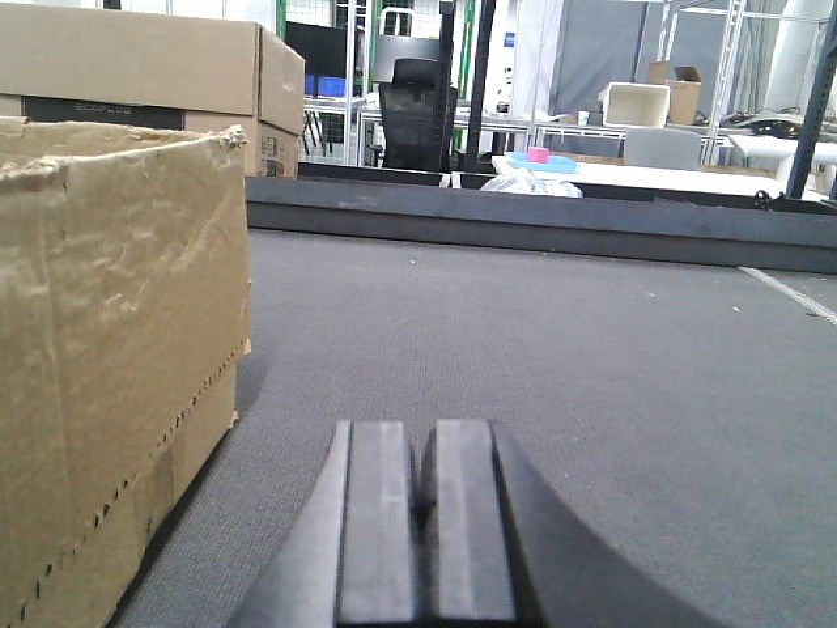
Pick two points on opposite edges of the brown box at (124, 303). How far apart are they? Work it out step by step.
True span: about 25.8 cm
Edges: (124, 127), (124, 588)
Span in pixels = 588 - 127 = 461 px
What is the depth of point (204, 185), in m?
0.35
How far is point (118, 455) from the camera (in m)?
0.27
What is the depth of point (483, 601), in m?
0.07
